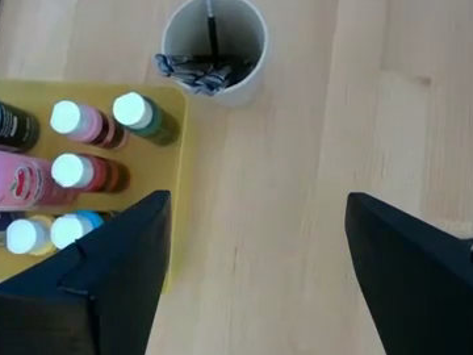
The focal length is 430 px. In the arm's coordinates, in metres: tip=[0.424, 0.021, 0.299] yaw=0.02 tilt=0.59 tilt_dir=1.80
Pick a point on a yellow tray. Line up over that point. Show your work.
Yellow tray: at (151, 174)
Where the gripper would land: (276, 227)
Offset right in the picture: about -0.124 m
Offset up in the picture: about 0.053 m
Picture right, in the arm's axes = (cos(yaw), sin(yaw)) = (cos(0.02), sin(0.02)) = (1.000, 0.020)
Picture up, in the arm's axes = (-sin(yaw), cos(yaw)) = (-0.020, 1.000)
Move = offset right * picture right + offset up * picture up = -0.124 * (1.000, 0.020) + 0.053 * (-0.020, 1.000) = (-0.125, 0.051) m
New position = tip + move = (0.424, 0.021) + (-0.125, 0.051) = (0.299, 0.072) m
Length of the move = sqrt((-0.125)^2 + 0.051^2) = 0.135 m
Lined up already (within 0.02 m)? 0.135 >= 0.02, so no
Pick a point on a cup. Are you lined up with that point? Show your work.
Cup: at (245, 23)
Where the gripper would land: (276, 227)
Offset right in the picture: about -0.018 m
Offset up in the picture: about 0.161 m
Picture right, in the arm's axes = (cos(yaw), sin(yaw)) = (cos(0.02), sin(0.02)) = (1.000, 0.020)
Picture up, in the arm's axes = (-sin(yaw), cos(yaw)) = (-0.020, 1.000)
Move = offset right * picture right + offset up * picture up = -0.018 * (1.000, 0.020) + 0.161 * (-0.020, 1.000) = (-0.021, 0.161) m
New position = tip + move = (0.424, 0.021) + (-0.021, 0.161) = (0.403, 0.182) m
Length of the move = sqrt((-0.021)^2 + 0.161^2) = 0.162 m
Lined up (within 0.02 m)? 0.162 >= 0.02, so no
